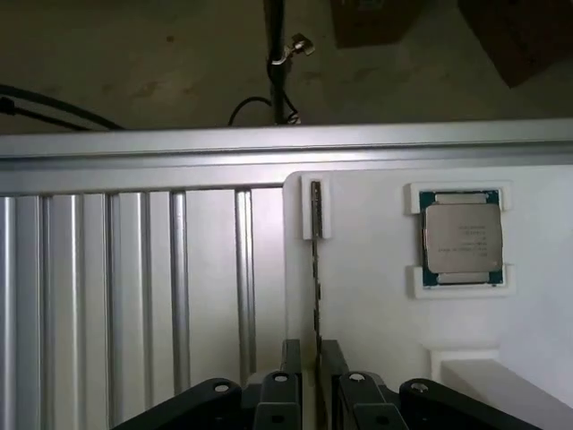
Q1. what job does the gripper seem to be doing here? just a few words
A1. handling computer parts

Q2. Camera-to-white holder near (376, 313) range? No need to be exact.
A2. Estimated at 0.20 m.

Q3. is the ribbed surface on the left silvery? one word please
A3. yes

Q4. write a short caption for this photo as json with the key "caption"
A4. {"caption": "a black gripper over a white fixture on a ribbed metal surface"}

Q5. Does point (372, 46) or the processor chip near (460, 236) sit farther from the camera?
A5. It's point (372, 46).

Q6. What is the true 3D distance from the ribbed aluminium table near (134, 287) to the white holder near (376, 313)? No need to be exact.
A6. About 0.14 m apart.

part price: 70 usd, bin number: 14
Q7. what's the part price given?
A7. the part price is 70 usd.

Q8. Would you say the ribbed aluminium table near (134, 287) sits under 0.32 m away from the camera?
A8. Yes.

